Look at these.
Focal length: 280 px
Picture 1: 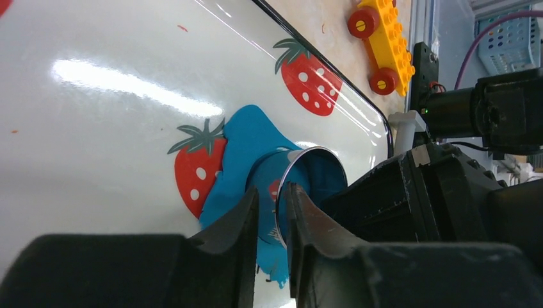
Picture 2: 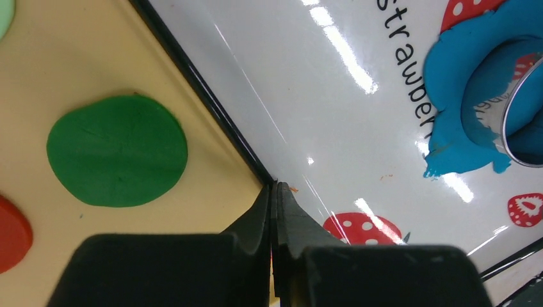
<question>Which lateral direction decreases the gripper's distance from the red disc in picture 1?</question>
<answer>Right.</answer>
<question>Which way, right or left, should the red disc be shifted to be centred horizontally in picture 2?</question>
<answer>Right.</answer>
